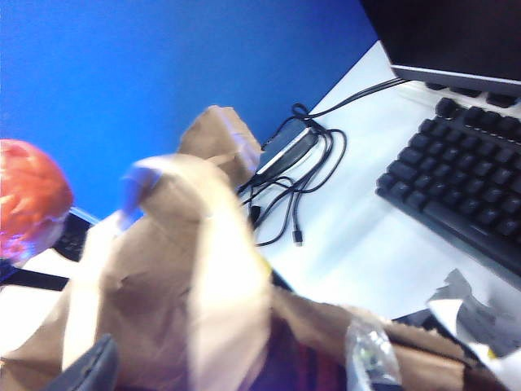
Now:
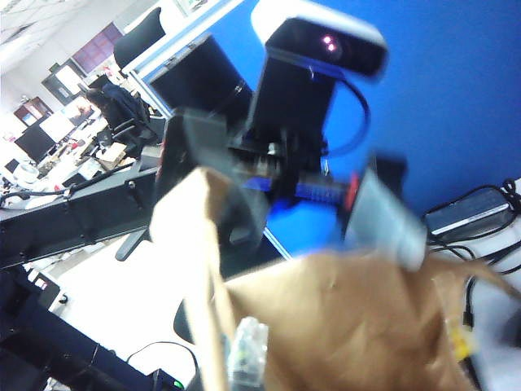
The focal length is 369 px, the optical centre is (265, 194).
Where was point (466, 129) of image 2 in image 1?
[254, 69]
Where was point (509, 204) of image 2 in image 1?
[309, 128]
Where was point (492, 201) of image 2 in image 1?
[297, 129]
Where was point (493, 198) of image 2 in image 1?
[297, 126]
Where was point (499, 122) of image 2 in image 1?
[281, 56]
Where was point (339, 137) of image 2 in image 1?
[135, 103]
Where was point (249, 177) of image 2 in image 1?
out of view
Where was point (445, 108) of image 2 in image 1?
[227, 53]
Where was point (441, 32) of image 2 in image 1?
out of view
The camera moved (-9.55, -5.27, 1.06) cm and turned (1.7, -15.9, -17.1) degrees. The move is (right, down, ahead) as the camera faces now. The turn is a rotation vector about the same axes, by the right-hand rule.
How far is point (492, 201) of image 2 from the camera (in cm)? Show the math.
Same point in image 1: (297, 129)
Lens distortion: small
With the camera's turn undone = (297, 129) rotated by (-1.7, 15.9, 17.1) degrees = (422, 165)
Disparity in x = 422 - 492 = -70 px
Pixels from centre = 422 - 265 = 157 px
Depth = (focal length · move right - pixels from centre · move ahead) / disparity = (369 · (-9.55) - 157 · 1.06) / (-70) = (-3523.95 - 166.42) / (-70) = -3690.37 / (-70) = 52.7 cm
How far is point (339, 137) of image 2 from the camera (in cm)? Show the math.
Same point in image 1: (135, 103)
Lens distortion: small
With the camera's turn undone = (135, 103) rotated by (-1.7, 15.9, 17.1) degrees = (270, 101)
Disparity in x = 270 - 339 = -69 px
Pixels from centre = 270 - 265 = 5 px
Depth = (focal length · move right - pixels from centre · move ahead) / disparity = (369 · (-9.55) - 5 · 1.06) / (-69) = (-3523.95 - 5.3) / (-69) = -3529.25 / (-69) = 51.1 cm
